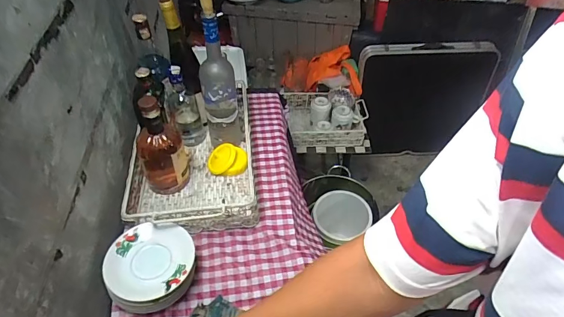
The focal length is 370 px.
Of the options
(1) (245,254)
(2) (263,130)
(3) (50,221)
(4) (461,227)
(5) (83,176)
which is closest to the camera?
(4) (461,227)

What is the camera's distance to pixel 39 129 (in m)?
0.517

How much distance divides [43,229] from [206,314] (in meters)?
0.310

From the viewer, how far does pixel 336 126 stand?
4.862 ft

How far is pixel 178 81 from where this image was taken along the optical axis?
82.2 cm

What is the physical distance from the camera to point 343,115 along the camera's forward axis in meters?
1.455

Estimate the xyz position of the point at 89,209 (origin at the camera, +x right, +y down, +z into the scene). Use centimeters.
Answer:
(-32.8, 8.6, 66.1)

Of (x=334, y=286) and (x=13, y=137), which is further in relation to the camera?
(x=13, y=137)

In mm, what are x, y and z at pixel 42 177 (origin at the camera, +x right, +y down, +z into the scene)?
(-321, 25, 521)

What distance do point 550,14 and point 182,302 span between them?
5.772 feet

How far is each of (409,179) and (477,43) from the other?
2.451 ft

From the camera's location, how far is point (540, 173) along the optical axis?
9.08 inches

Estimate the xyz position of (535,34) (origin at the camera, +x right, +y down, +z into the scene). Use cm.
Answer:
(106.9, -52.3, 151.6)

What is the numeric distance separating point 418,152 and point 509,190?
191.9 cm

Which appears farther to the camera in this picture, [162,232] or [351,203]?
[351,203]

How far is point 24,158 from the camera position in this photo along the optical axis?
48.1cm

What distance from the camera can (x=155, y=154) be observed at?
2.536 ft

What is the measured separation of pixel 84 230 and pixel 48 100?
0.724ft

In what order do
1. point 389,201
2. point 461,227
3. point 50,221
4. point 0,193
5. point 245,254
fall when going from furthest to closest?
1. point 389,201
2. point 245,254
3. point 50,221
4. point 0,193
5. point 461,227

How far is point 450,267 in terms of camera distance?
0.299m

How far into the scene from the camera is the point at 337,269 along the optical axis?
0.362 metres

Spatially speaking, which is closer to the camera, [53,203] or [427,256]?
[427,256]

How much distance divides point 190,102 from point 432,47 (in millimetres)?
1242
